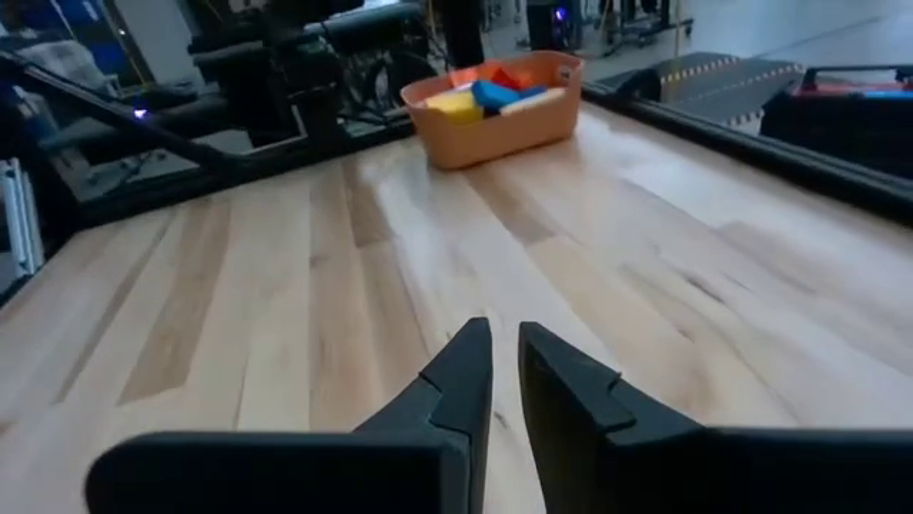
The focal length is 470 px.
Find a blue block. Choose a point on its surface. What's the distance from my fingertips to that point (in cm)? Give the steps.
Where the fingertips would meet: pixel (507, 340), depth ≈ 10.9 cm
Blue block: pixel (492, 94), depth ≈ 51.1 cm
Ahead = object depth − fingertip depth = 51.1 − 10.9 = 40.2 cm
Right of the fingertips ≈ 2.3 cm
Down from the fingertips ≈ -20.1 cm
Straight-line distance = √(ahead² + right² + down²) = √(40.2² + 2.3² + (-20.1)²) = 45.0 cm
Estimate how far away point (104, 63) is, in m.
4.10
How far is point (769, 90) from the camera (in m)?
2.88
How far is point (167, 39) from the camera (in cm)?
439.3
